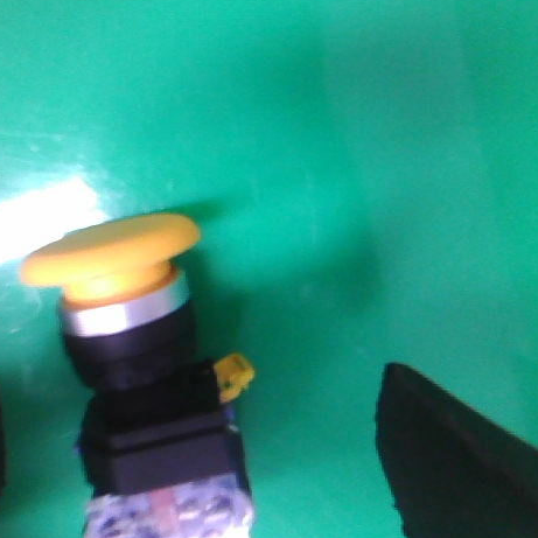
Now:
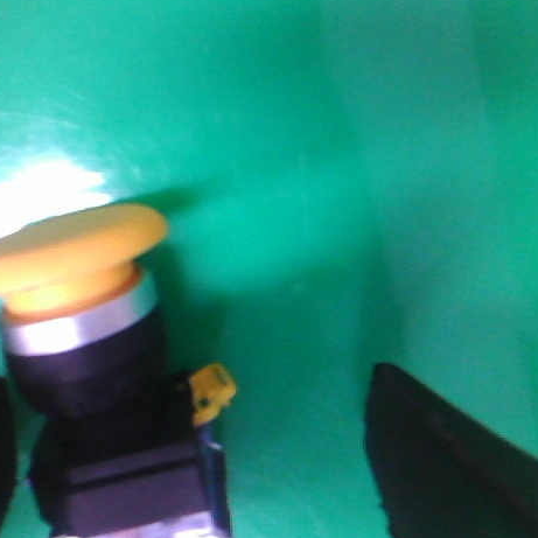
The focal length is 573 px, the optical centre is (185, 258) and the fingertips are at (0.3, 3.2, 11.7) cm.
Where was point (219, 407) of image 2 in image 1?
[239, 388]
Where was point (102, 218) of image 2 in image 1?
[146, 224]
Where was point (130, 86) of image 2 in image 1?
[163, 114]
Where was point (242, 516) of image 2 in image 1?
[256, 490]
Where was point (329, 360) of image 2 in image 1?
[335, 350]
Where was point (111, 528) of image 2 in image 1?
[148, 488]
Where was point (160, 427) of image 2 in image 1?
[192, 401]
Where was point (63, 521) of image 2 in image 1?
[106, 482]
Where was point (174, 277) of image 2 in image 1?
[201, 276]
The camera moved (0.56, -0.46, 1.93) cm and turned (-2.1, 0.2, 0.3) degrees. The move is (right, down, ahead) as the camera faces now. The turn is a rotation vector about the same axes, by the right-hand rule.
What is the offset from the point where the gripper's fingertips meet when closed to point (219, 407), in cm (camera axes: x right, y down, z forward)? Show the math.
Same point in image 1: (239, 388)
Lens distortion: small
With the camera's turn undone = (239, 388) rotated by (2.1, -0.2, -0.3) degrees = (237, 366)
Parallax in y = 366 - 407 = -41 px
Pixels from centre = 366 - 258 = 108 px
Depth = (focal length × move down - pixels from centre × move ahead) / parallax = (573 × (-0.46) - 108 × 1.93) / (-41) = (-263.58 - 208.44) / (-41) = -472.02 / (-41) = 11.5 cm
Right of the camera = (x - centre x) × depth / focal length = (219 - 185) × 11.5 / 573 = 0.7 cm
Down from the camera = (y - centre y) × depth / focal length = (407 - 258) × 11.5 / 573 = 3.0 cm
Offset = (right, down, depth) - fingertips = (0.7, 3.0, 11.5) - (0.3, 3.2, 11.7) = (0.4, -0.2, -0.2) cm
Between the fingers? yes
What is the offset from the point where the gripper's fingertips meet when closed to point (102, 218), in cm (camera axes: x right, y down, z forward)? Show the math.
Same point in image 1: (146, 224)
Lens distortion: small
With the camera's turn undone = (146, 224) rotated by (2.1, -0.2, -0.3) degrees = (144, 203)
Parallax in x = 144 - 102 = 42 px
Pixels from centre = 144 - 185 = -41 px
Depth = (focal length × move right - pixels from centre × move ahead) / parallax = (573 × 0.56 - (-41) × 1.93) / 42 = (320.88 - (-79.13)) / 42 = 400.01 / 42 = 9.5 cm
Right of the camera = (x - centre x) × depth / focal length = (102 - 185) × 9.5 / 573 = -1.4 cm
Down from the camera = (y - centre y) × depth / focal length = (218 - 258) × 9.5 / 573 = -0.7 cm
Offset = (right, down, depth) - fingertips = (-1.4, -0.7, 9.5) - (0.3, 3.2, 11.7) = (-1.7, -3.9, -2.2) cm
Between the fingers? no
